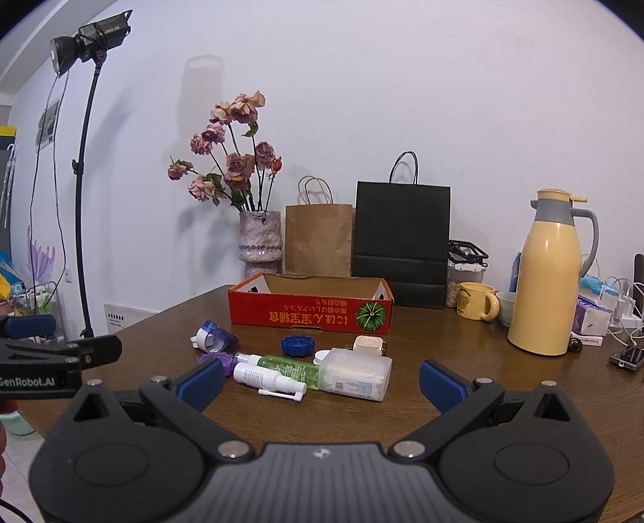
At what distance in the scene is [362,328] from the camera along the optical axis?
0.574 m

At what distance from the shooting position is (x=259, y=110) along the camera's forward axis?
859mm

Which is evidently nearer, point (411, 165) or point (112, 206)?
point (411, 165)

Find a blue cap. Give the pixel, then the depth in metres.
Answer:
(297,346), 0.455 metres

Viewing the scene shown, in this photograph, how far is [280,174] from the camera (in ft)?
2.935

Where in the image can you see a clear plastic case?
[356, 374]

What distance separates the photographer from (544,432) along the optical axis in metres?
0.051

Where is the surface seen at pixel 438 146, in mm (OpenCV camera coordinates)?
(343, -432, 774)

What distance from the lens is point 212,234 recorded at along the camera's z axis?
3.249ft

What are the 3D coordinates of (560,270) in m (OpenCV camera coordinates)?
(0.425, -0.036, 0.412)

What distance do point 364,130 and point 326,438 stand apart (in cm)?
83.8

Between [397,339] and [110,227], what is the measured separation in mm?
1302

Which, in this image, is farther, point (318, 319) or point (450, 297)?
point (450, 297)

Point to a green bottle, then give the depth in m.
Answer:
(288, 366), 0.376 m

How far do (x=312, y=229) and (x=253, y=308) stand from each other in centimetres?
35.6

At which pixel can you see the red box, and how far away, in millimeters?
[310,312], 577 millimeters

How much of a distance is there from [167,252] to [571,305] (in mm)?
1258

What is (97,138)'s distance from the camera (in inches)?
40.18

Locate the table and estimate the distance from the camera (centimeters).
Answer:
(490,352), 48.0 centimeters

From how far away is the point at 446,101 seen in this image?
0.731 m

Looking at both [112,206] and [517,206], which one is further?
[112,206]

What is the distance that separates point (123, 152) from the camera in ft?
3.294

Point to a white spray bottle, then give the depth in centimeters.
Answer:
[262,376], 35.5 centimeters
